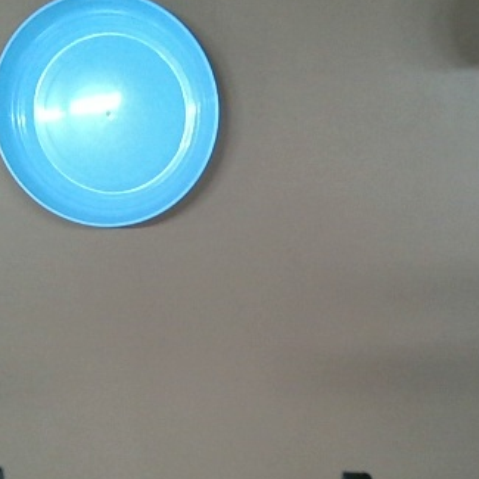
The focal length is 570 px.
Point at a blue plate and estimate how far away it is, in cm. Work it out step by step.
Pixel: (105, 98)
Edges: (21, 25), (187, 191)
Size in the image = √((187 − 21)² + (191 − 25)²) = 235 px
Real size ≈ 19.7 cm
Distance = focal length × real size ÷ size in the image = 570 × 19.7 ÷ 235 = 47.8 cm
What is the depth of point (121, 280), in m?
0.54
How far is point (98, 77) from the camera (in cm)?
50.3
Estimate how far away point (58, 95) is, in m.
0.51
